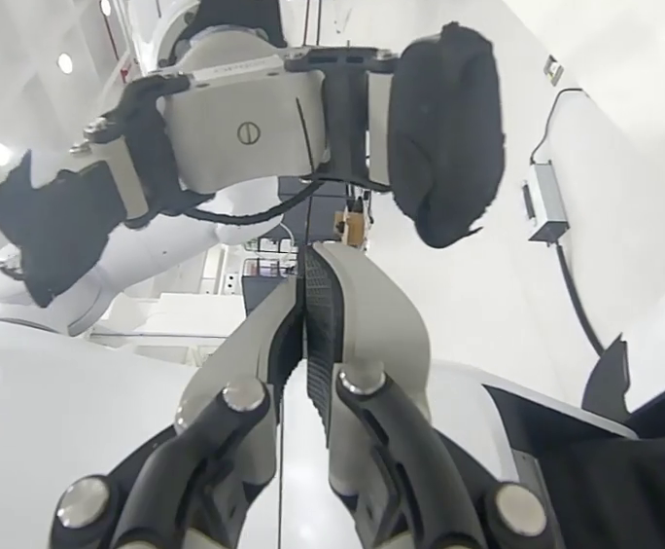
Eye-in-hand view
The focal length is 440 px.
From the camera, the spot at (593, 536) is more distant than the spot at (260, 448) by 0.491 m.
